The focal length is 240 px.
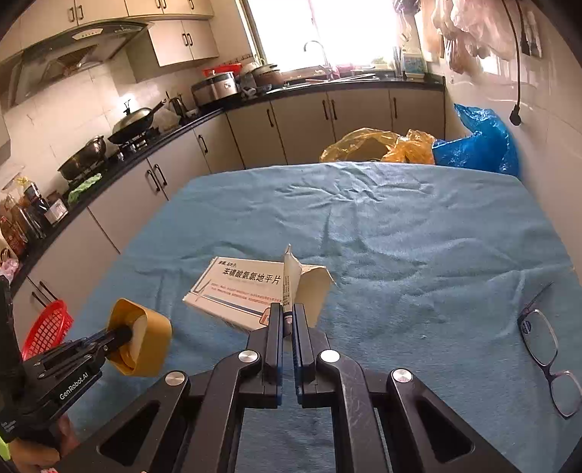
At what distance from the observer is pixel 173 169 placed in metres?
1.106

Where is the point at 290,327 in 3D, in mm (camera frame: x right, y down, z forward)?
(0, 44, 107)

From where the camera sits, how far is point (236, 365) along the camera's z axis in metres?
0.068

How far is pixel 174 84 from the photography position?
1522 millimetres

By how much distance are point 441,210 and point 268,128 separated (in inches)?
56.10

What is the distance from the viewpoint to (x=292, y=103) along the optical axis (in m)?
1.291

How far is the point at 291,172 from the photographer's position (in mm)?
408

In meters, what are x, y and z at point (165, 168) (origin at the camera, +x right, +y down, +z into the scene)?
(-0.646, -0.365, 1.059)

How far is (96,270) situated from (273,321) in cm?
101.6

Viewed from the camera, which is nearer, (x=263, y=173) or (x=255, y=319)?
(x=255, y=319)

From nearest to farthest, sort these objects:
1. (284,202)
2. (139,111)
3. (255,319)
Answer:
(255,319)
(284,202)
(139,111)

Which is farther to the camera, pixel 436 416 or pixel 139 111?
pixel 139 111

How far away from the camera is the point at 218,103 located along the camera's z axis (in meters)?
1.420

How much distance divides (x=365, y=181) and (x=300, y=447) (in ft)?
1.102

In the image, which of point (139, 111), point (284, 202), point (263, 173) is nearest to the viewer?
point (284, 202)

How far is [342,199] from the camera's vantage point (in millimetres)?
313

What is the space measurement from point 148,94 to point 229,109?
71.1 cm

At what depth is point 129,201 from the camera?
0.871 meters

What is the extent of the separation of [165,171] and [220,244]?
1.011 meters

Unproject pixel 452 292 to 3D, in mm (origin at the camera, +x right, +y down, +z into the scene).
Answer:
(148, 48, 171)

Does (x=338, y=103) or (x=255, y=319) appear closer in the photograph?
(x=255, y=319)

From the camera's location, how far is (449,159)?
0.496 meters

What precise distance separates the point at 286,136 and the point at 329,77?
601 mm
